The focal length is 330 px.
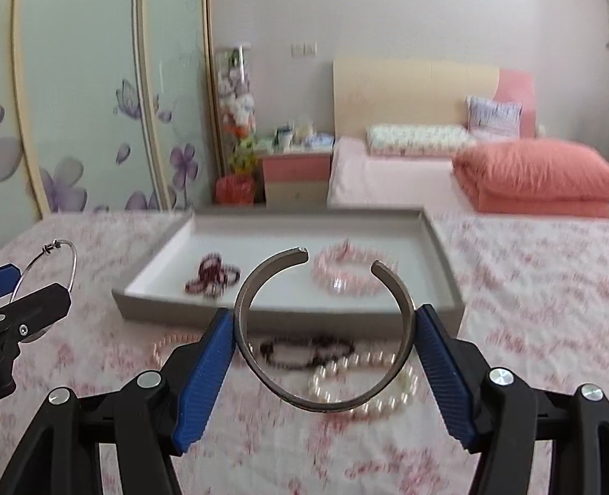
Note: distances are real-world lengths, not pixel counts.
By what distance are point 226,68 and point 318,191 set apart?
3.460 feet

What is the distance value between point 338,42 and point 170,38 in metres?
1.112

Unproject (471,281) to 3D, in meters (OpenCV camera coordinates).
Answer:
(0.178, 0.039, 0.325)

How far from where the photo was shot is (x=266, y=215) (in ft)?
1.488

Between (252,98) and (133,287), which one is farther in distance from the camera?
(252,98)

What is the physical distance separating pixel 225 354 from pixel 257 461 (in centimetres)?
12.3

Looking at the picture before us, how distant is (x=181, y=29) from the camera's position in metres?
1.651

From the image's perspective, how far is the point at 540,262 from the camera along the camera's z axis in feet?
1.105

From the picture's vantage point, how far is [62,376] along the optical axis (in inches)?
9.15

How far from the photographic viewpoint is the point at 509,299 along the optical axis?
29.0 cm

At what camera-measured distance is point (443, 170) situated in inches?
61.60

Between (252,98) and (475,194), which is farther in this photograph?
(252,98)

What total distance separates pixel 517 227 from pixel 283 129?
6.499ft

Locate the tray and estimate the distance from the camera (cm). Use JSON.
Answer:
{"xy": [440, 255], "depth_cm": 32.7}

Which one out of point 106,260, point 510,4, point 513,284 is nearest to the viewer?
point 513,284

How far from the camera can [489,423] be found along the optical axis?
2.40 inches

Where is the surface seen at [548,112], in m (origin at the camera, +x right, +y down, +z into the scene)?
(1.875, -1.021, 1.910)

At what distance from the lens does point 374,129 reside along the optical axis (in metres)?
1.972
